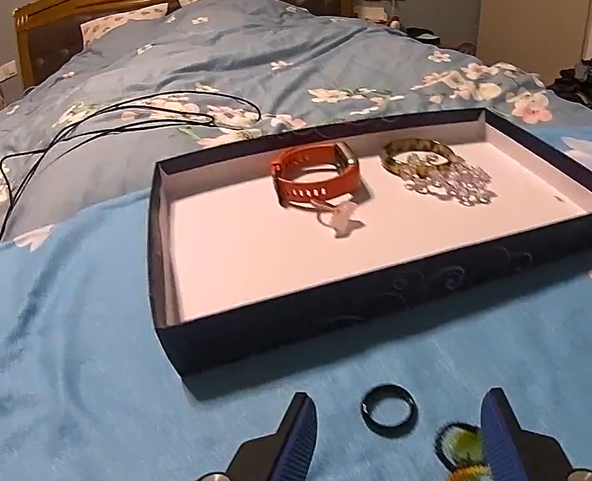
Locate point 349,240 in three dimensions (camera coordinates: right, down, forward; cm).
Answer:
(3.3, 0.0, 26.1)

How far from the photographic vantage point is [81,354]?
20.6 centimetres

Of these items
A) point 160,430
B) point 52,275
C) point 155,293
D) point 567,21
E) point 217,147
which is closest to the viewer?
point 160,430

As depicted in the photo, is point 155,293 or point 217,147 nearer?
point 155,293

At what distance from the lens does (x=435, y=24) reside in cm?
231.7

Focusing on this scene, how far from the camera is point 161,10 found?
1.823 meters

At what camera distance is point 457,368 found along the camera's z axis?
17.6 cm

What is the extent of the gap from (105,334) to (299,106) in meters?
0.716

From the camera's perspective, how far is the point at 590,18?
1.481 meters

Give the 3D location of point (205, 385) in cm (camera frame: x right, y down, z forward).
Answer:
(-4.3, 6.3, 18.5)

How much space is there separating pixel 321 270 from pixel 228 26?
1.572 m

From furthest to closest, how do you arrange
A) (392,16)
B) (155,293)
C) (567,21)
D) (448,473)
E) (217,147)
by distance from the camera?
(392,16), (567,21), (217,147), (155,293), (448,473)

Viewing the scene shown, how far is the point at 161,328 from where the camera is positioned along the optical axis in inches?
6.80

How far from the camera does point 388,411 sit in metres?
0.163

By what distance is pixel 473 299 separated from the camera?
21.0 centimetres

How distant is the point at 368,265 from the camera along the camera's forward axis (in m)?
0.241

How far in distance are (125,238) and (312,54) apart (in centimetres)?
107.4

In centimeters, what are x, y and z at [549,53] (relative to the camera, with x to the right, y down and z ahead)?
(124.1, -103.3, 181.7)

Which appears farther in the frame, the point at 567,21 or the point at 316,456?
the point at 567,21

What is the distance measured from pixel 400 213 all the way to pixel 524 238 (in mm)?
92

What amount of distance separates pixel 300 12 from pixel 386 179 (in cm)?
189.0

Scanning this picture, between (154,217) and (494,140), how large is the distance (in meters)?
0.300
